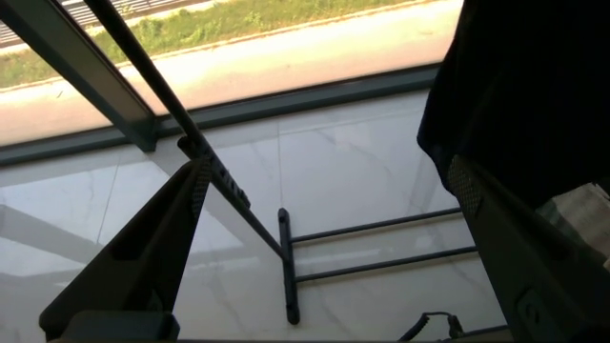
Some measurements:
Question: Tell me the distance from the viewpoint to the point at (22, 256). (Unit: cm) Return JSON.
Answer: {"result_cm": 102.3}

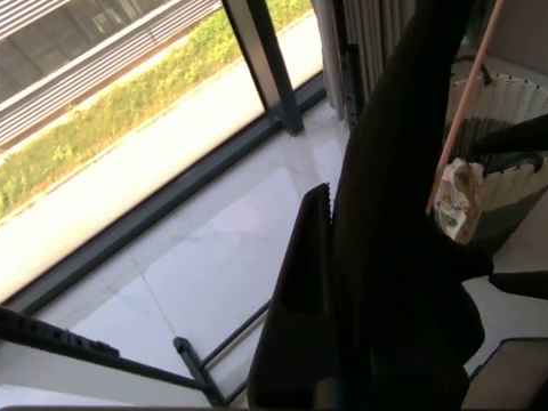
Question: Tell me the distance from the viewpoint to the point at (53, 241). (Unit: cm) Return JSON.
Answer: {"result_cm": 264.4}

